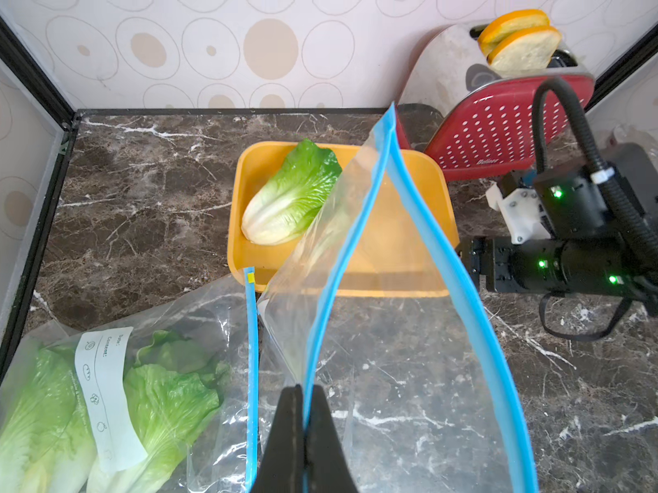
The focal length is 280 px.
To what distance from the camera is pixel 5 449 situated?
0.24 metres

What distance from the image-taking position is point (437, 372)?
0.43 meters

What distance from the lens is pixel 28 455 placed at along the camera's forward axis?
248mm

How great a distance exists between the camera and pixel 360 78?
0.61 metres

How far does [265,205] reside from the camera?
1.183 ft

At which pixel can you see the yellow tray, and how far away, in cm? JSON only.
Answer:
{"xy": [237, 214], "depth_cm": 36.8}

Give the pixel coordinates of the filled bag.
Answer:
[208,307]

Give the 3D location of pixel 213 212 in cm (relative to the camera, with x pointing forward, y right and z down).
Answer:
(47.6, -20.9, -5.7)

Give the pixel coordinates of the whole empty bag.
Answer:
(294, 325)

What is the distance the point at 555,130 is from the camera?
0.53m

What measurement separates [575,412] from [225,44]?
31.85 inches

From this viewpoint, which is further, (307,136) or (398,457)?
(307,136)

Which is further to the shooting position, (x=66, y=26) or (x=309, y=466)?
(x=66, y=26)

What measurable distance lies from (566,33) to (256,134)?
64.9 centimetres

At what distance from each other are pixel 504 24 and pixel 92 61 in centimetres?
69.0

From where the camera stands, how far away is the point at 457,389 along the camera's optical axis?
43.0 centimetres

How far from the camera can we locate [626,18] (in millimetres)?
598

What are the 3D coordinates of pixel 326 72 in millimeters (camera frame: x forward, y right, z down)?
(579, -9, -341)

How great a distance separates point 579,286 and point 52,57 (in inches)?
32.84

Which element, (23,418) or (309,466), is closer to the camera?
(309,466)

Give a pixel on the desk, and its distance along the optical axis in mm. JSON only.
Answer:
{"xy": [144, 192], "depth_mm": 467}
